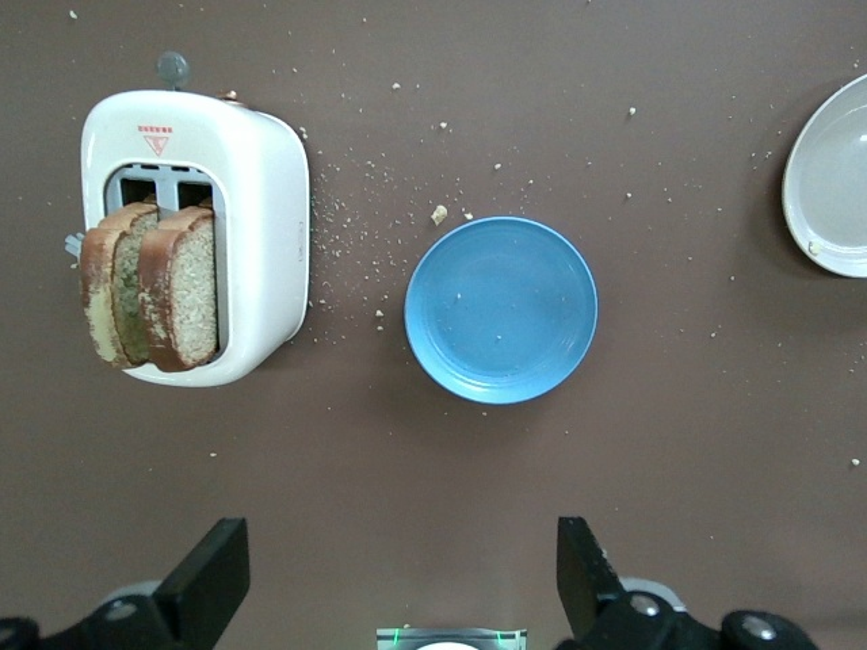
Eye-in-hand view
Width-wise, the blue plate near [501, 310] comes in at 0.196m.
Out of the blue plate near [501, 310] and the white toaster near [184, 148], the one further from the camera is the blue plate.
